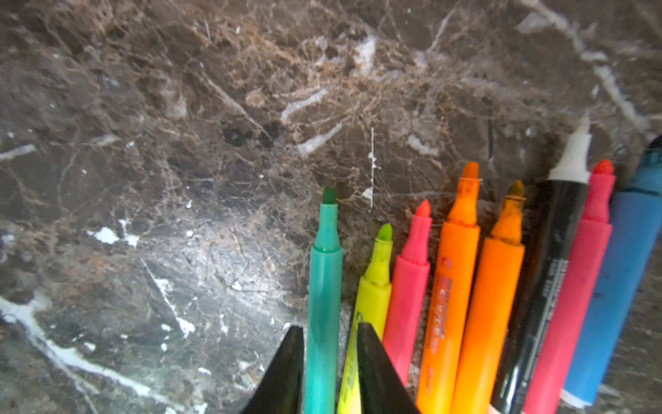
Could you estimate how far the spot at pixel [477, 265] is from the camera? A rough figure will do.
12 centimeters.
For this image, determine the depth of the spot at pixel [402, 140]. A rough figure will do.
11 centimeters.
Can you tell how far the green pen at [324, 272] is from the camera? A rough figure will do.
10 centimeters.
How far would I have to move to get from the spot at pixel [357, 311] to the green pen at [324, 272] in a straight line? A rough figure will do.
3 centimeters.
The spot at pixel [123, 194] is how far from the camera? A rough figure will do.
11 centimeters.
From the camera, how far is the spot at pixel [263, 138]? A rough figure will do.
11 centimeters.
Find the distance between the spot at pixel [158, 345] and the camera. A rough figure will do.
12 centimeters.
